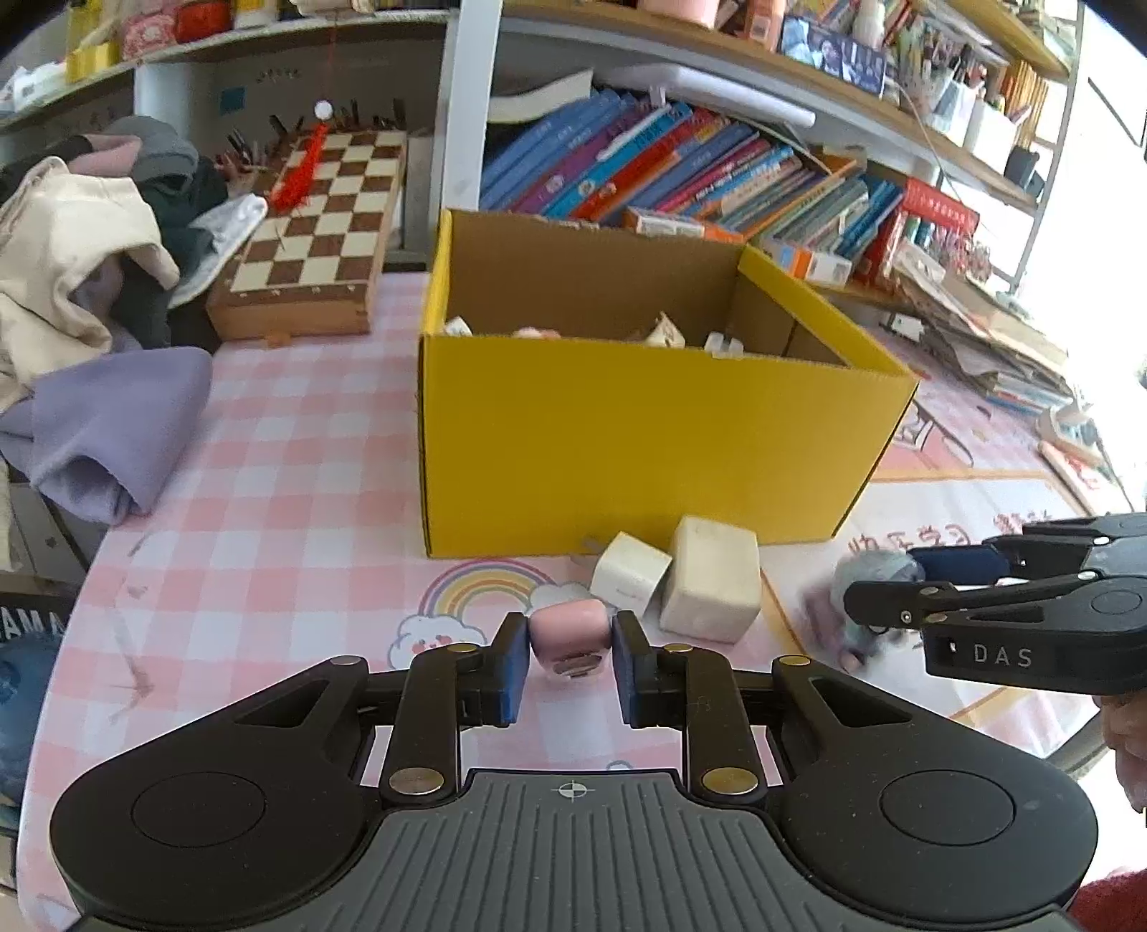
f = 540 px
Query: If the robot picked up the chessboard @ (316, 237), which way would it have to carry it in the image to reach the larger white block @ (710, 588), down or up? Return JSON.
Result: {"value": "down"}
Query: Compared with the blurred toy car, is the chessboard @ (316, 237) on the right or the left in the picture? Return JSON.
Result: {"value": "left"}
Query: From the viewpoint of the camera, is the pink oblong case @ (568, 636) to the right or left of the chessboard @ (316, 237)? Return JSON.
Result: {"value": "right"}
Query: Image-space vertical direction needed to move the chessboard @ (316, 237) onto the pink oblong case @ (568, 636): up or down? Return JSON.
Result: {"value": "down"}
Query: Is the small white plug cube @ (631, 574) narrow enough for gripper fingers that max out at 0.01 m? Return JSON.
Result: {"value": false}
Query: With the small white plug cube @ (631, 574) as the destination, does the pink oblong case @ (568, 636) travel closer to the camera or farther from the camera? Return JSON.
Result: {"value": "farther"}
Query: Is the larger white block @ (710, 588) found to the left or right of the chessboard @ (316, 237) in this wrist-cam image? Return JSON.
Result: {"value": "right"}
